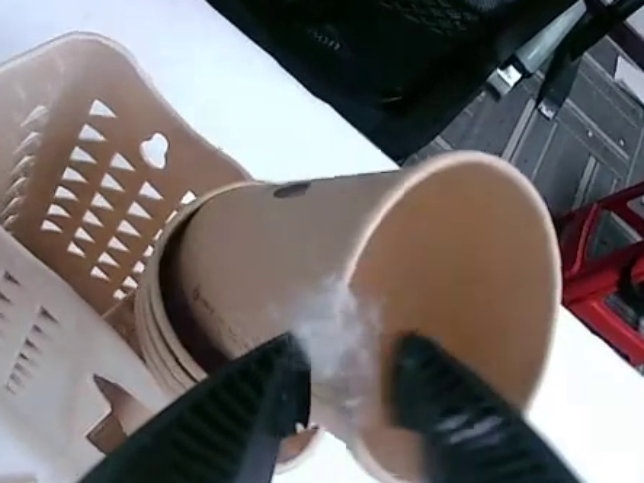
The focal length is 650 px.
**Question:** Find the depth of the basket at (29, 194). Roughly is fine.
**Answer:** 0.28 m.

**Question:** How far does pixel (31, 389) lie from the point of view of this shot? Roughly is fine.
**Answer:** Looks like 0.26 m.

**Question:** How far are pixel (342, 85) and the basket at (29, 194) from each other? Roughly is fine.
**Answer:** Approximately 0.62 m.

